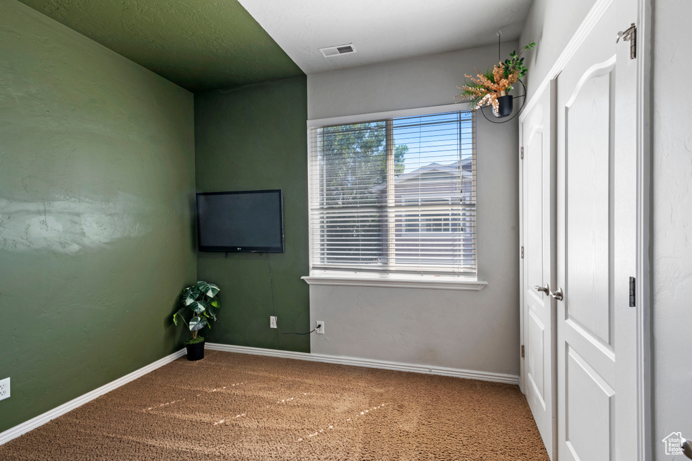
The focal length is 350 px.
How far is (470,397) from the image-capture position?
8.17ft

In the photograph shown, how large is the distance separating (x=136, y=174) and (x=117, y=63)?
88 cm

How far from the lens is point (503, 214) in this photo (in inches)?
107

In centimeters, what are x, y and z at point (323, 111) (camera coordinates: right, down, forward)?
(-21, -110, 319)

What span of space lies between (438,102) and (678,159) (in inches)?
89.6

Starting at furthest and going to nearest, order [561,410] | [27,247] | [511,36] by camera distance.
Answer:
[511,36]
[27,247]
[561,410]

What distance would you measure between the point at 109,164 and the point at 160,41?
40.0 inches

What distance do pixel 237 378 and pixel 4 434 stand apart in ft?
4.55

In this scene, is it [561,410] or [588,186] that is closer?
[588,186]

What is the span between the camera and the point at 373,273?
3.09m

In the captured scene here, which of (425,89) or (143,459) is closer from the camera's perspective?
(143,459)

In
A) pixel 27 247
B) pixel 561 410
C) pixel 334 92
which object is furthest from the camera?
pixel 334 92

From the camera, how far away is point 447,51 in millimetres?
2818

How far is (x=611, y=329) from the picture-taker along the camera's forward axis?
113 centimetres

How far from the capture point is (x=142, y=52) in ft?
9.09

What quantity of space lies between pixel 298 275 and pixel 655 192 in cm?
276

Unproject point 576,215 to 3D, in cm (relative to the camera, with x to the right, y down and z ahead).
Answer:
(95, -6, 143)

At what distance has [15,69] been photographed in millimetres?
2115

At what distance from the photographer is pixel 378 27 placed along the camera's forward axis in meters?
2.46

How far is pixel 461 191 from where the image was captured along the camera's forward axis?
2822 mm

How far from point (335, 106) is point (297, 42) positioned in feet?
2.13

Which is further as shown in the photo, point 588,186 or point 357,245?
point 357,245

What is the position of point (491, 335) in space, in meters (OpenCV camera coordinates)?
(1.16, 0.84, 2.75)
